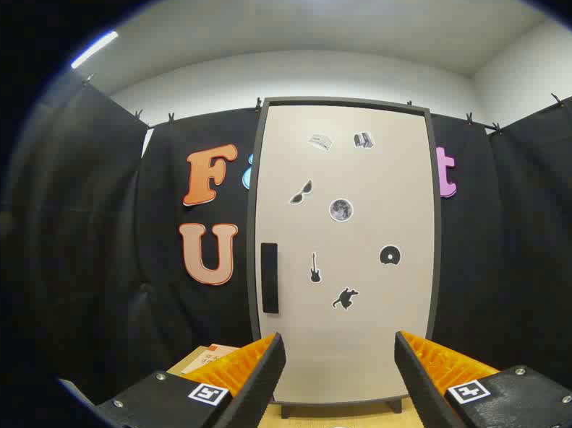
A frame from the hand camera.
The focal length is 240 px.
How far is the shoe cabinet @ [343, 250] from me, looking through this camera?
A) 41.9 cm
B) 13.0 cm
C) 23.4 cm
A
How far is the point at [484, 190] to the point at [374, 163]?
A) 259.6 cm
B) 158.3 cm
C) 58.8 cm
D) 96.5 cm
D
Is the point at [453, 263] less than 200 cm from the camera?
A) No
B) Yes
B
